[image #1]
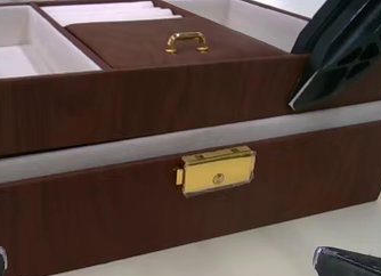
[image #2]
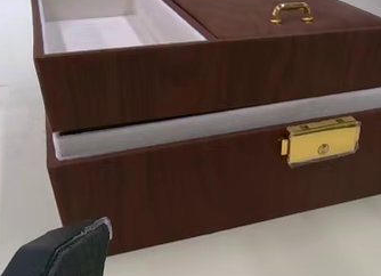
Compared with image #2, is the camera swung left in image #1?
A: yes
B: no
B
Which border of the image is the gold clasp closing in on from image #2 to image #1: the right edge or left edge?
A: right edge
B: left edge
B
